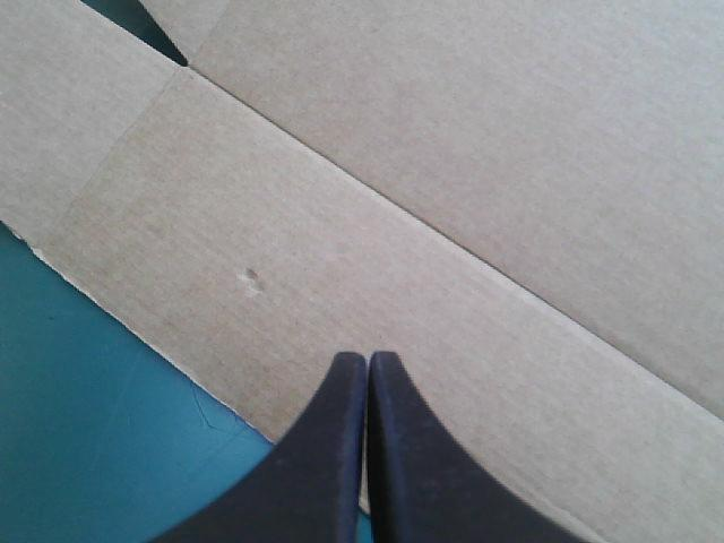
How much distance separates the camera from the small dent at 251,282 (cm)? 23.2 centimeters or so.
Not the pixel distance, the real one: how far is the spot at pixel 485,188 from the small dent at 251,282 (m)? I'd say 0.107 meters.
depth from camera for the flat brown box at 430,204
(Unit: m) 0.238 meters from the camera.
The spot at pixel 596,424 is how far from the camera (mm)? The spot at pixel 596,424 sits about 217 millimeters away.
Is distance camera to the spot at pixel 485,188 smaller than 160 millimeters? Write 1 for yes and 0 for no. 0
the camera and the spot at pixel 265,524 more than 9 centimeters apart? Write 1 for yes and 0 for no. 0
